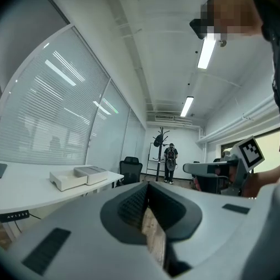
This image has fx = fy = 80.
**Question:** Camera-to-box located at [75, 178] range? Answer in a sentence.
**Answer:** The estimated depth of the box located at [75, 178] from the camera is 45 cm.

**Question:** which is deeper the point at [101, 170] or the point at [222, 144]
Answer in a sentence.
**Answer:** Of the point at [101, 170] and the point at [222, 144], the one with the larger depth is the point at [222, 144].

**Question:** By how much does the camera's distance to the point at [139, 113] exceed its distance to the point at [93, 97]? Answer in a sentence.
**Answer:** With the point at [93, 97] set to zero depth, the point at [139, 113] sits at 188 cm.

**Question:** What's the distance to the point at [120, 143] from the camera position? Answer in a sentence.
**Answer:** From where the picture was taken, the point at [120, 143] is about 201 cm away.

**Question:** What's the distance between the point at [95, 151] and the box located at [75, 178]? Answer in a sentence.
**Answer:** A straight line from the point at [95, 151] to the box located at [75, 178] would be 88 cm long.

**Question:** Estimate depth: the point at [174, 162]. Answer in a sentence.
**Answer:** In this image, the depth of the point at [174, 162] is roughly 286 cm.

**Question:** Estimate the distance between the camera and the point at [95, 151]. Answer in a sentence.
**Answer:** The distance from the camera to the point at [95, 151] is 127 cm.

